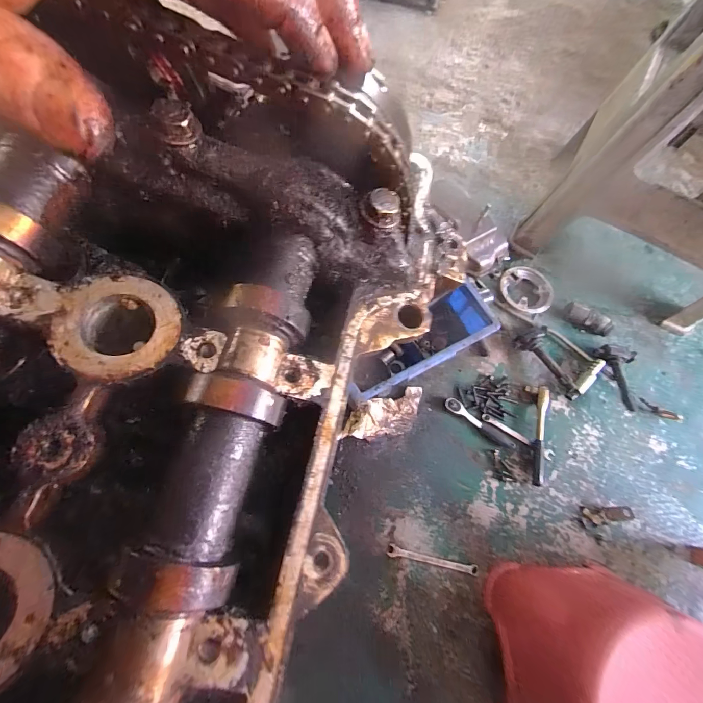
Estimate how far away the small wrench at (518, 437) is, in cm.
65.3
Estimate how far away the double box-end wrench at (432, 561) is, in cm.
56.2
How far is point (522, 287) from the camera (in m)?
0.754
